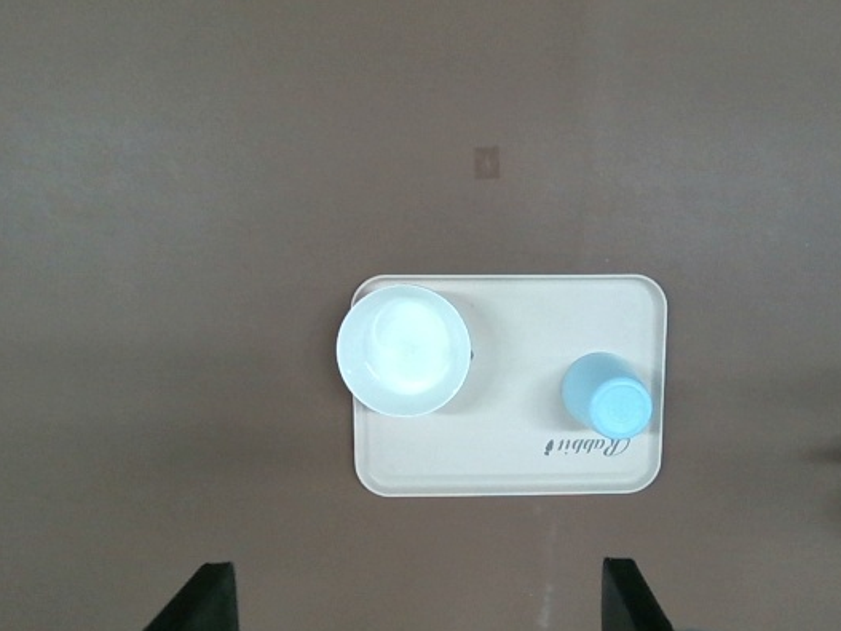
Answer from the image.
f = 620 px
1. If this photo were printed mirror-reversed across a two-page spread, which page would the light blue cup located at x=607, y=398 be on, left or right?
left
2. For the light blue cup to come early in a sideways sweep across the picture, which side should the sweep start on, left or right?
right
